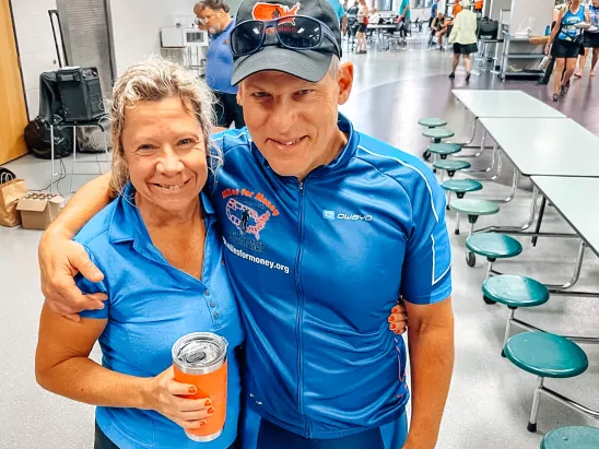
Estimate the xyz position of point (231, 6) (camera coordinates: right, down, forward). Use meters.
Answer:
(-1.60, -5.09, 13.59)

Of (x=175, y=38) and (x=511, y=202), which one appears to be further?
(x=175, y=38)

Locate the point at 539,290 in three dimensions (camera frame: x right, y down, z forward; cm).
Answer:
(125, 34, 311)

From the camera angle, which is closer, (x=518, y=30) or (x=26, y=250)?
(x=26, y=250)

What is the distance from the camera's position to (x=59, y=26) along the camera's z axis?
771cm

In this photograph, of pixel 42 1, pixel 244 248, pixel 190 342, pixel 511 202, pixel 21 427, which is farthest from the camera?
pixel 42 1

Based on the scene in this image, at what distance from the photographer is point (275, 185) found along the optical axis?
1.28 metres

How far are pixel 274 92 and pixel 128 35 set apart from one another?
9.05 metres

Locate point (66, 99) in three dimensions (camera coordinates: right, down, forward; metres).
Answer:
(-2.53, -1.35, 6.20)

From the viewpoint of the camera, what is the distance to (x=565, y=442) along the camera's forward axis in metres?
2.04

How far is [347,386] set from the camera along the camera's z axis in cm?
132

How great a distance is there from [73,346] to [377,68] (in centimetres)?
1406

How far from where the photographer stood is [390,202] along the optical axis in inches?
49.1

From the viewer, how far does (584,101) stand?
10.1 meters

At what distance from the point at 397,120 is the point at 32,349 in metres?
6.65

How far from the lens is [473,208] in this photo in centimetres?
425

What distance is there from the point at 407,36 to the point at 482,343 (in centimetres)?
2060

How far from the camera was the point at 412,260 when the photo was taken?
50.1 inches

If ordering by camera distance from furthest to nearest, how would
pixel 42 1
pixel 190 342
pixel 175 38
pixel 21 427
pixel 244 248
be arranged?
pixel 175 38
pixel 42 1
pixel 21 427
pixel 244 248
pixel 190 342

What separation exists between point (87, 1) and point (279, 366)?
8344 mm

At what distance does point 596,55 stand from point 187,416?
14.2 metres

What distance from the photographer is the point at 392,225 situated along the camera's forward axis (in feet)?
4.07

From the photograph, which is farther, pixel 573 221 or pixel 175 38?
pixel 175 38
